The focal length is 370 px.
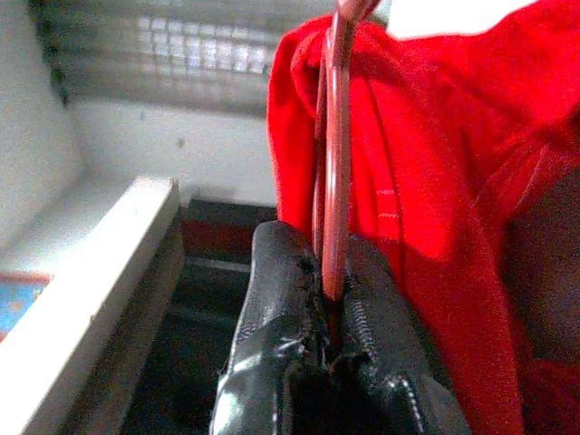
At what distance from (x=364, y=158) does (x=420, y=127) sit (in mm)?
18

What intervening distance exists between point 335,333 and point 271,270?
0.016m

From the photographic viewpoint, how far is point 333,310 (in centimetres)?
6.6

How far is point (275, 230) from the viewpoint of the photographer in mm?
83

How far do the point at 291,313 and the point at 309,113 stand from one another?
0.069m

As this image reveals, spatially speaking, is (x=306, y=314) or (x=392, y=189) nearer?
(x=306, y=314)

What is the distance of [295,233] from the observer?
8.2 cm

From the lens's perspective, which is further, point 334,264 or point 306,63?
point 306,63

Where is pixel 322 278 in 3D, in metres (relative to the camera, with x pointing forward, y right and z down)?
(0.068, 0.006, 0.012)

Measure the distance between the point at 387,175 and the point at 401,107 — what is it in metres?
0.022

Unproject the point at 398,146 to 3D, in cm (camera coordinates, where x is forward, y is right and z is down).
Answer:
(10.4, 3.1, -1.9)

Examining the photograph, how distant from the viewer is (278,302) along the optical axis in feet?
0.204

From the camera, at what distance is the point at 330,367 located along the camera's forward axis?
2.31 inches

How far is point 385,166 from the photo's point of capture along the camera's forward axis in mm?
104

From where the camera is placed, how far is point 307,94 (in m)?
0.107

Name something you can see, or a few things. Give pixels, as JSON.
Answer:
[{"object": "thin red wire hanger", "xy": [335, 163]}]

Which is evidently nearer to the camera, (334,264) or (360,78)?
(334,264)

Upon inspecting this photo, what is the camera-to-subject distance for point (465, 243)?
9.0 cm
